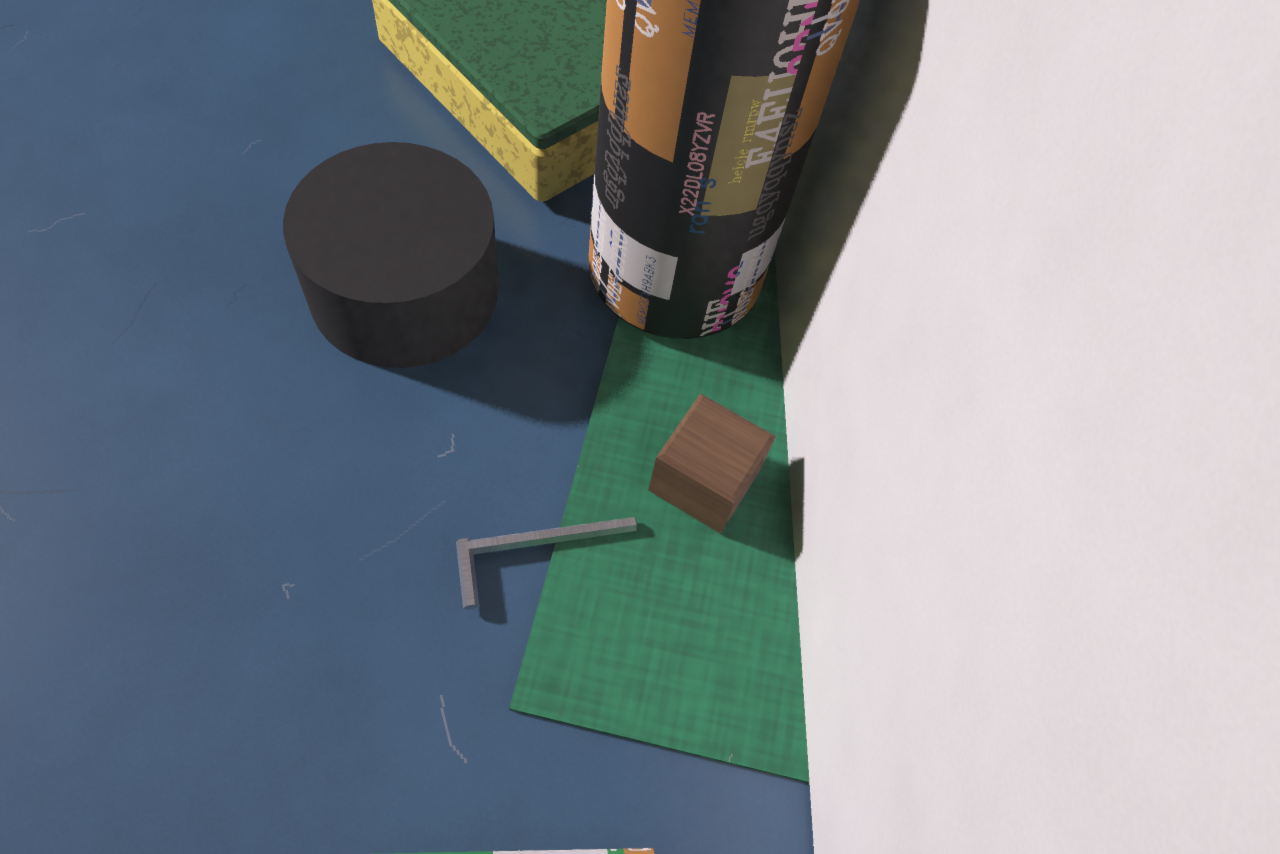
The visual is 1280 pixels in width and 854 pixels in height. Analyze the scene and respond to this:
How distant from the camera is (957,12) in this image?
160mm

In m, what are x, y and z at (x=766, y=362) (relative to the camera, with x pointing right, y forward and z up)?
(0.037, 0.278, 0.019)

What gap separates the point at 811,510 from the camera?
0.773ft

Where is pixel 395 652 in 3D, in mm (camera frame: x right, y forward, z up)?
(-59, 231, -55)

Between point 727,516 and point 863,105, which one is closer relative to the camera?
point 863,105

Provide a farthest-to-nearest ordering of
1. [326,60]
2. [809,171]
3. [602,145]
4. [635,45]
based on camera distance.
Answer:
[326,60] > [809,171] > [602,145] > [635,45]

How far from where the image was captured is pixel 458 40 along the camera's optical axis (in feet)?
0.943

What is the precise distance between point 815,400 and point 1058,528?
0.122m

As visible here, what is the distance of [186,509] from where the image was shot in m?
0.243

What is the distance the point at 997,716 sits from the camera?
0.131m

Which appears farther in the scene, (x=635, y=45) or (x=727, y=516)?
(x=727, y=516)

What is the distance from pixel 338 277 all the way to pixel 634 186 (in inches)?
3.13

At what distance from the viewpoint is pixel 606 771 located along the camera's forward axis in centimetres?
22.2

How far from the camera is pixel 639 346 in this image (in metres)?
0.277

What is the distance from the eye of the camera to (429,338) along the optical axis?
0.848 ft

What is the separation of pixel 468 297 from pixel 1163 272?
7.36 inches

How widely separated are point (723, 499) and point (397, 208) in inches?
4.60
